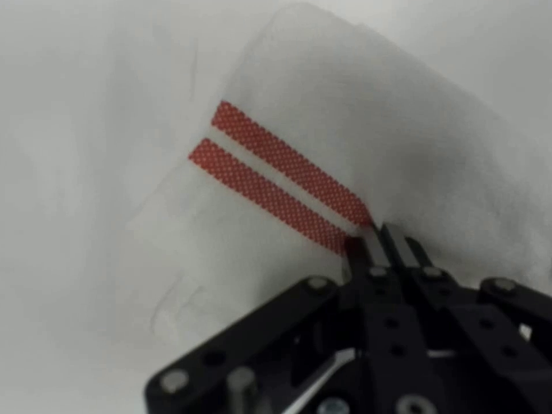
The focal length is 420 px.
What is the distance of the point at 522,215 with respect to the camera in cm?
15.1

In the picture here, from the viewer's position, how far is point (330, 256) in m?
0.170

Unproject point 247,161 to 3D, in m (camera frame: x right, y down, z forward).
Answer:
(-0.011, -0.018, 0.167)

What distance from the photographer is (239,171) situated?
0.551ft

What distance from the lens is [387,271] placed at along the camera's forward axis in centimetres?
12.9

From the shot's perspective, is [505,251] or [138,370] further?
[138,370]

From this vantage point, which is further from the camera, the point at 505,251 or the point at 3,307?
the point at 3,307

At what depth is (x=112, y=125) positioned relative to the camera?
204mm

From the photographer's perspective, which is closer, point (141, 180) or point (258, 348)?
point (258, 348)

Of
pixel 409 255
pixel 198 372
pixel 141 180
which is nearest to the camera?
pixel 198 372

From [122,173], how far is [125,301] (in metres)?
0.070

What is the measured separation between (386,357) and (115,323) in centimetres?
18.9

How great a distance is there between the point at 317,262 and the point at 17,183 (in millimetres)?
165

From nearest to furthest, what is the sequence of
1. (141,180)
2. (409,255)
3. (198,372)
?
(198,372) → (409,255) → (141,180)

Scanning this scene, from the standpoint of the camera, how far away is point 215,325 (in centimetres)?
20.6

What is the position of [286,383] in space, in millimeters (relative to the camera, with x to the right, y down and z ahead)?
(3, 45, 107)

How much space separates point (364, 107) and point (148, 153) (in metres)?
0.105

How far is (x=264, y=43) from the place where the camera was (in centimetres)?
15.9

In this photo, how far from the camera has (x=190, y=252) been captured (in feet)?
0.595

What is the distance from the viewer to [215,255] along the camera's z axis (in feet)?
0.585

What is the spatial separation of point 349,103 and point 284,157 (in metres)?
0.032

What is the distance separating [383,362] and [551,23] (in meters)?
0.135

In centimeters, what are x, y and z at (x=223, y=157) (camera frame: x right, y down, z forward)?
(-2.1, -2.0, 16.8)
